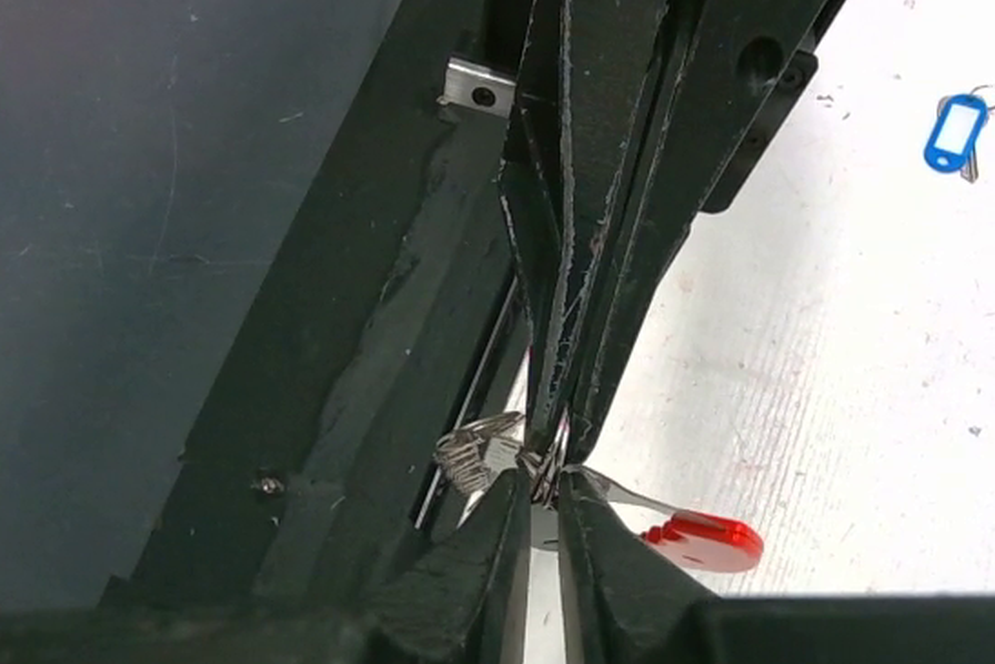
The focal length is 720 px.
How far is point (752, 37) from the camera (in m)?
0.119
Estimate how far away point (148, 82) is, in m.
0.456
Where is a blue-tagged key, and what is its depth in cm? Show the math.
Pixel: (964, 113)
Edge pixels: (935, 125), (976, 140)
Apparent size = √((976 - 935)² + (140 - 125)²) = 44 px
Physical size ≈ 2.3 cm
Depth = focal length × physical size / apparent size = 720 × 2.3 / 44 = 37.6 cm
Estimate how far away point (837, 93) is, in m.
0.402
